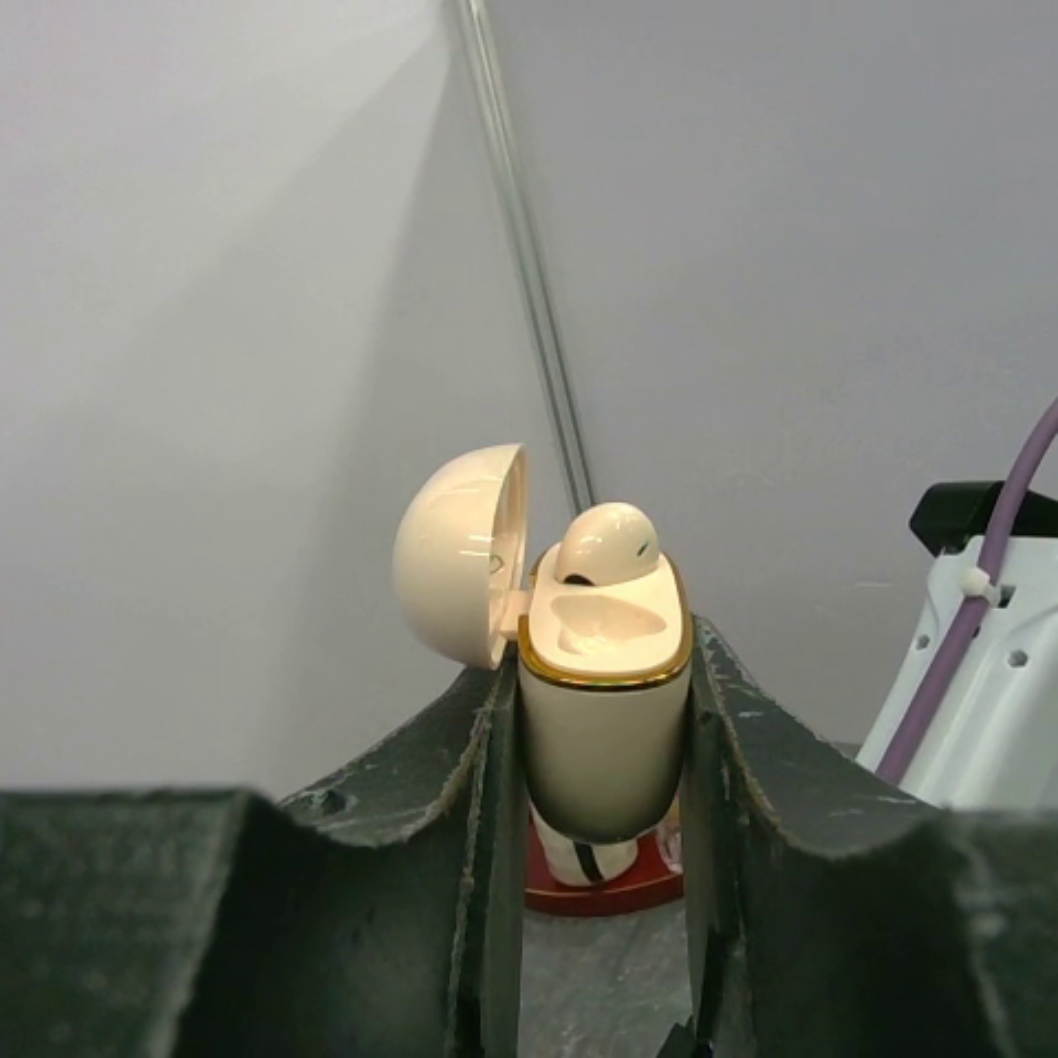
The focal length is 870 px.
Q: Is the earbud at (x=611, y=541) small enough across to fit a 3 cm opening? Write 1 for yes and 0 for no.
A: 1
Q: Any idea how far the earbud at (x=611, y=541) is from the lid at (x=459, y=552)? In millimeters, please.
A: My estimate is 25 mm.
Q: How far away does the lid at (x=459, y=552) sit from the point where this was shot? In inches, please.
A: Estimated at 5 in.
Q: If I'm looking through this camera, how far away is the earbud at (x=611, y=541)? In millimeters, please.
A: Around 141 mm.
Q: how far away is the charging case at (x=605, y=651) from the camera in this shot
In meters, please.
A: Roughly 0.13 m from the viewpoint.
